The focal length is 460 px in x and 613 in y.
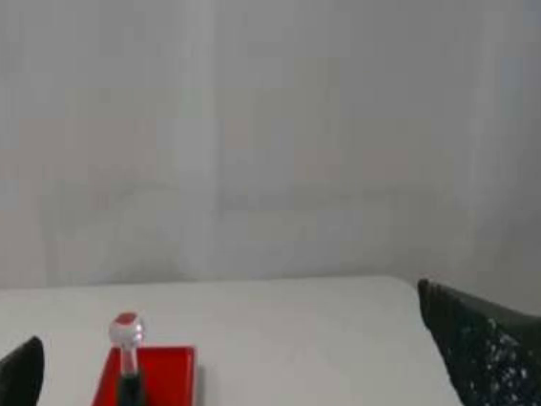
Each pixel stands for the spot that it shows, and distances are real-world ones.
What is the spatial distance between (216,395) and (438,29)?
409 mm

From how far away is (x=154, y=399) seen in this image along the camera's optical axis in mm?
367

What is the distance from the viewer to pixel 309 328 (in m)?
0.514

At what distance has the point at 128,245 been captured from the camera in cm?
56.3

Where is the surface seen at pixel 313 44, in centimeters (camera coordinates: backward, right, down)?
(-56.1, 4.7, -13.7)

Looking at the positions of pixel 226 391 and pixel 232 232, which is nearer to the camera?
pixel 226 391

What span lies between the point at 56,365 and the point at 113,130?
0.217 m

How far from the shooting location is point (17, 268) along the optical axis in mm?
541

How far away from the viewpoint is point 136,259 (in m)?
0.568

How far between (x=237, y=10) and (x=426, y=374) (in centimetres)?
35.1

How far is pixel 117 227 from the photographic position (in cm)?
55.6

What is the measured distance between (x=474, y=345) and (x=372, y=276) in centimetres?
53.3

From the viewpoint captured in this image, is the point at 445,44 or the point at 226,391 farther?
the point at 445,44

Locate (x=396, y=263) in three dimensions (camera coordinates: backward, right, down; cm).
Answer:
(-63.0, 16.1, 6.0)

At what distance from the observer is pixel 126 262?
22.27 inches

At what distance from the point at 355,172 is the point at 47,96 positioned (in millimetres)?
377

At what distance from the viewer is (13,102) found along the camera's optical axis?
508mm

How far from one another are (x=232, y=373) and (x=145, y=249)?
198 millimetres

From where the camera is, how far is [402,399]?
0.416 metres

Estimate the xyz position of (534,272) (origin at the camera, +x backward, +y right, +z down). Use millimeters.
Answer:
(-651, 340, 70)

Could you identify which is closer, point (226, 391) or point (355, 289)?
point (226, 391)
